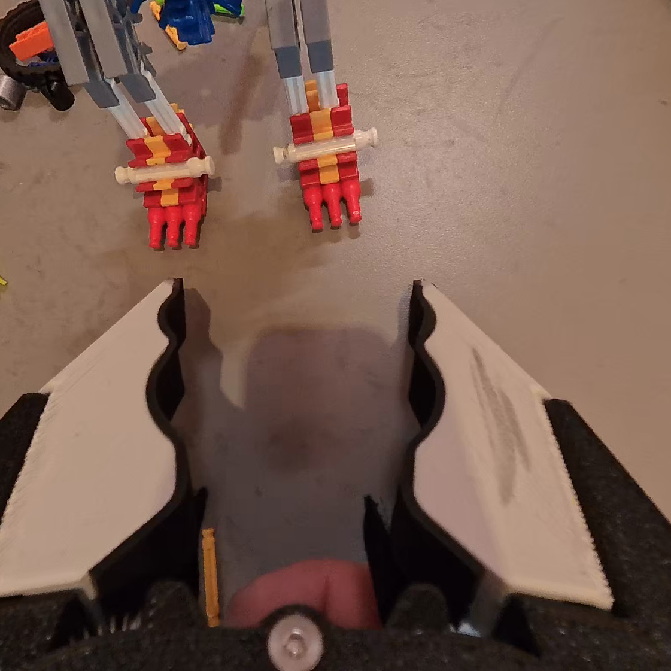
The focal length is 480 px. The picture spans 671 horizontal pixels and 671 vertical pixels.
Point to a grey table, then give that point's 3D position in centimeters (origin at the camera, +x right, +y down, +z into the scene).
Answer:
[533,260], at (6.1, -2.3, 15.6)

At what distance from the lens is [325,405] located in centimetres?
14.9

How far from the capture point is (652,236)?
0.508 ft

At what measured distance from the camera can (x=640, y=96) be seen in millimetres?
167

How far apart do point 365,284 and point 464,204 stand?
4.2cm

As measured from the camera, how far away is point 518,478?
0.08 m

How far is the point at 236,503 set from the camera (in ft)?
0.47

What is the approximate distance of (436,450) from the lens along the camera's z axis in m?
0.08

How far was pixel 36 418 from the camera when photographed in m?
0.08

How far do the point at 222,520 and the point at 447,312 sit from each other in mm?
90

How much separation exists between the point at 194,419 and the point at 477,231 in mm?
109

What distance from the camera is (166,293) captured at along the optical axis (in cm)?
12.1

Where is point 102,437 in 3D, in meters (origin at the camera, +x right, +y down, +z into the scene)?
(-0.040, 0.017, 0.079)

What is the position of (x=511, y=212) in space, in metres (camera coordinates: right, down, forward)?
(0.056, -0.039, 0.160)

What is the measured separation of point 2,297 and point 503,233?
6.91 inches
